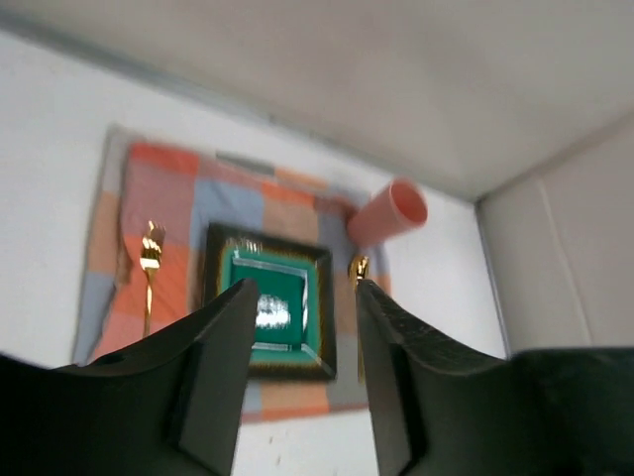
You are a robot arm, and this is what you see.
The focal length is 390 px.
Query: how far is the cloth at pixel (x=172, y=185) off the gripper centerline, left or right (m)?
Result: Something like 0.20 m left.
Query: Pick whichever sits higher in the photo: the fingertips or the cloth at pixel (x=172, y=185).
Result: The cloth at pixel (x=172, y=185) is higher in the photo.
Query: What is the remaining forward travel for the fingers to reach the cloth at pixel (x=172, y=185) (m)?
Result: Still 0.31 m.
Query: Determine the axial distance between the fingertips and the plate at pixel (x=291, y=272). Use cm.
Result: About 26 cm.
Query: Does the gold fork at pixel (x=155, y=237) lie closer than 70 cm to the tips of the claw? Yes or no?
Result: yes
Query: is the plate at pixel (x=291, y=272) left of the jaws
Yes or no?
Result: yes
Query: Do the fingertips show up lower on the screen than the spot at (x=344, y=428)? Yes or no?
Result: No.
